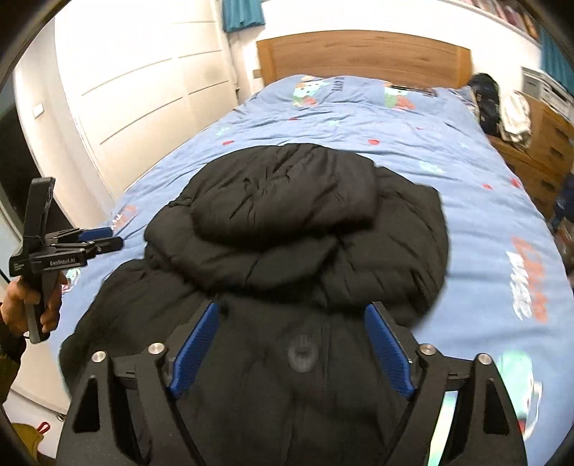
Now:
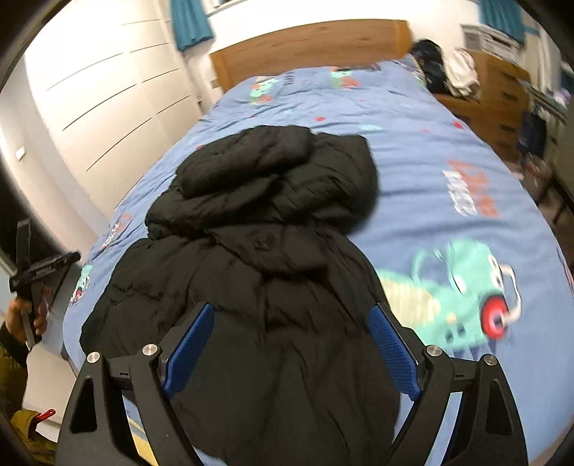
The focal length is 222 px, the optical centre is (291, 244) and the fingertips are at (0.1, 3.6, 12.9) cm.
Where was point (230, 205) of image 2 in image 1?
[259, 277]
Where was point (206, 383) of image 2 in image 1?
out of view
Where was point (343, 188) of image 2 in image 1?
[421, 287]
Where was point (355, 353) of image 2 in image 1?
out of view
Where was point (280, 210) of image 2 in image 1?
[329, 295]
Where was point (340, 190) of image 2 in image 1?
[418, 290]
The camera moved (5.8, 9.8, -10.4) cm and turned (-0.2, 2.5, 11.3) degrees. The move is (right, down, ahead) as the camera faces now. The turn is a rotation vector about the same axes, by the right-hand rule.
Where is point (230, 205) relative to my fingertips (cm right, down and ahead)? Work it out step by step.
Match in image 1: (259, 277)
Lens distortion: small
Corrected for the turn = (259, 277) rotated by (0.2, -2.5, -11.3) degrees = (256, 283)
Parallax in y = 283 − 205 = 78 px
Pixels from centre = 283 − 244 = 39 px
Depth = (focal length × move down − pixels from centre × move ahead) / parallax = (222 × 9.8 − 39 × (-10.4)) / 78 = (2175.6 − (-405.6)) / 78 = 2581.2 / 78 = 33.1 cm
Right of the camera ≈ -9.5 cm
Down from the camera ≈ -6.1 cm
Offset = (right, down, depth) − fingertips = (-9.5, -6.1, 33.1) − (0.1, 3.6, 12.9) = (-9.6, -9.7, 20.2) cm
Between the fingers? no
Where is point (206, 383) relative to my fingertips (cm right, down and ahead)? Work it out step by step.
Match in image 1: out of view, so can't triangulate
Depth ≈ 18.9 cm
Right of the camera ≈ -9.0 cm
Down from the camera ≈ 14.8 cm
Offset = (right, down, depth) − fingertips = (-9.0, 14.8, 18.9) − (0.1, 3.6, 12.9) = (-9.1, 11.2, 6.0) cm
Between the fingers? no
